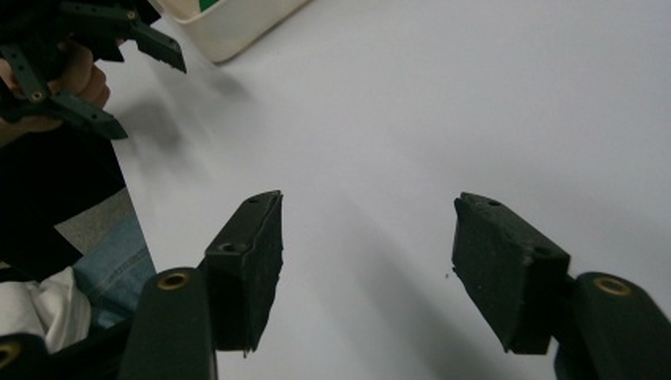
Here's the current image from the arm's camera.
does the point at x=352, y=111 sit further than 100 mm away from the lens
Yes or no? Answer: Yes.
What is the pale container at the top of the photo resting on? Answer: It is resting on the white tabletop.
how far between the point at x=352, y=111 and the tray at pixel x=230, y=35
In mm, please. Roughly is fine. Answer: 170 mm.
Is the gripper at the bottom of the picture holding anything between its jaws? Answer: No, there is nothing between its two jaws.
How much distance separates the camera from the tray at pixel x=230, y=35? In mm, please. Roughly is fine. Answer: 321 mm.
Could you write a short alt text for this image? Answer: Open black gripper jaws over a mostly bare white surface, with a second black gripper near a person's hand at the upper left.
Please compute the straight-line distance between the point at x=244, y=94 and the point at x=443, y=122. In mm, please. Roughly is fine. Answer: 179 mm.
